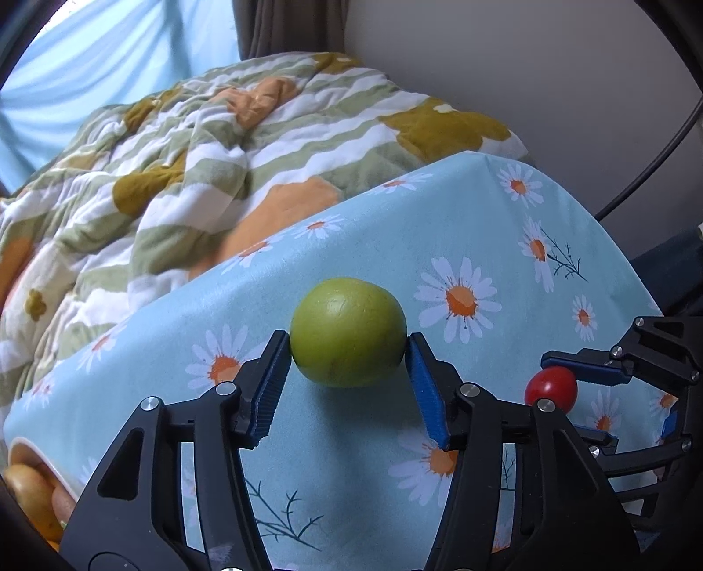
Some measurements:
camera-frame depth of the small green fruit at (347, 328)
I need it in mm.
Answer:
The small green fruit at (347, 328) sits about 99 millimeters away.
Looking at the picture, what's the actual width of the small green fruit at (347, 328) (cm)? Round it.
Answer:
I'd say 5 centimeters.
